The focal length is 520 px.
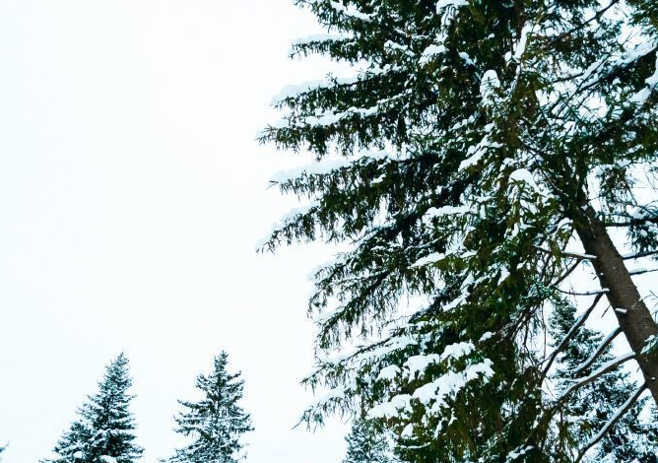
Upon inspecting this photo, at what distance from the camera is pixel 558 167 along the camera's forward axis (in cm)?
550

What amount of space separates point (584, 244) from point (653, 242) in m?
0.92

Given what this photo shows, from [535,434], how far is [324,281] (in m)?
3.42

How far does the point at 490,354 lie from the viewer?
18.3ft

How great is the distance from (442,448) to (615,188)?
11.5 ft

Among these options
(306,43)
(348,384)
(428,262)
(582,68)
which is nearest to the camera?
(428,262)

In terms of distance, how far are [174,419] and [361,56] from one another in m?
19.0

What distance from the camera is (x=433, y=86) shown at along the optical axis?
306 inches

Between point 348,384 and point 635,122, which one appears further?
point 348,384

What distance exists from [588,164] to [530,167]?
1.79 ft

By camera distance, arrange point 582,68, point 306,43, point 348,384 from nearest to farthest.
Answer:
1. point 348,384
2. point 582,68
3. point 306,43

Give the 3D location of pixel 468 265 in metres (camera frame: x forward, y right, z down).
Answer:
(5.27, 1.35, 0.35)

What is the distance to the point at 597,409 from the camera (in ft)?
58.5

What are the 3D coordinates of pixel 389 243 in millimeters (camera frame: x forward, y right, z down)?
(7631, 838, 199)

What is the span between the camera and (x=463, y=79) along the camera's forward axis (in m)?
7.10

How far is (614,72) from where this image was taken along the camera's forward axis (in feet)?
19.5

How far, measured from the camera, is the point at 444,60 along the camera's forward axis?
22.8ft

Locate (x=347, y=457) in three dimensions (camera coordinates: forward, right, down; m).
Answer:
(25.96, 0.81, 11.47)

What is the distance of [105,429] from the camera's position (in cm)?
2017

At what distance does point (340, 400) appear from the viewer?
7026 millimetres

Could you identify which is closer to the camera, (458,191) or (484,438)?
(484,438)

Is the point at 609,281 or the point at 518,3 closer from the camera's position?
the point at 609,281

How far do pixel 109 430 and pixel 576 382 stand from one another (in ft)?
64.7
